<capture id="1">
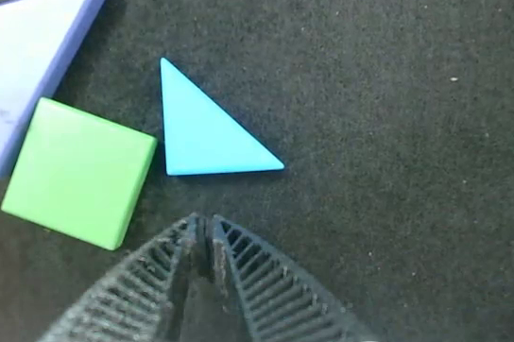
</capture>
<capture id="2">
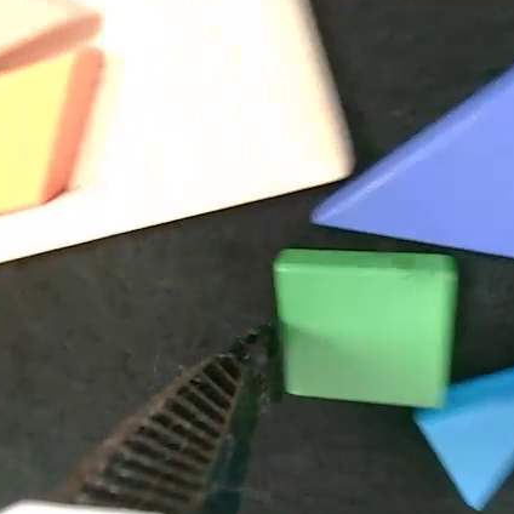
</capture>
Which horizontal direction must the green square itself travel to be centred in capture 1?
right
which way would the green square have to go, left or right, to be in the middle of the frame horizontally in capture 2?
left
